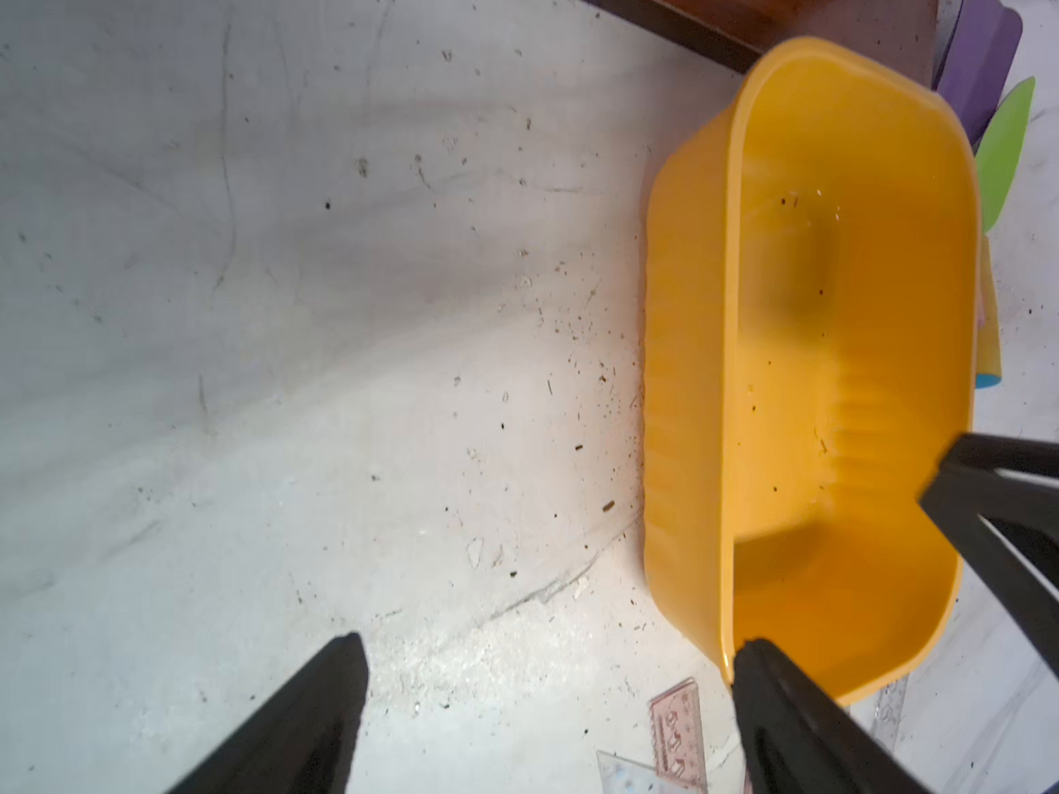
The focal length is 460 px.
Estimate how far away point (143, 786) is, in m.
0.148
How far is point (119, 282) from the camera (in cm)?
13.7
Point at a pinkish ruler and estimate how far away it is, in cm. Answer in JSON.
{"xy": [674, 709], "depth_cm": 24.3}
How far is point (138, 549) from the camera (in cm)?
14.3
